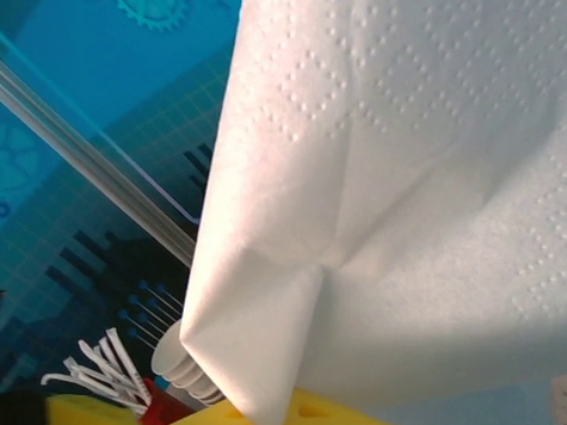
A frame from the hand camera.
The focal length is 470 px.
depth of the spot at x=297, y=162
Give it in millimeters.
77 millimeters
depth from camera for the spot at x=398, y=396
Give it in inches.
3.9 inches
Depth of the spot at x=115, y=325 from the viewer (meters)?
0.906 meters
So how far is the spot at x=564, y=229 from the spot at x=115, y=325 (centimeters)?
93.3 centimeters
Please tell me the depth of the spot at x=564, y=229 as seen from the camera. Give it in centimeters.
8.4 centimeters
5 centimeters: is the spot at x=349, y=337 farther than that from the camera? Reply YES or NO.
YES
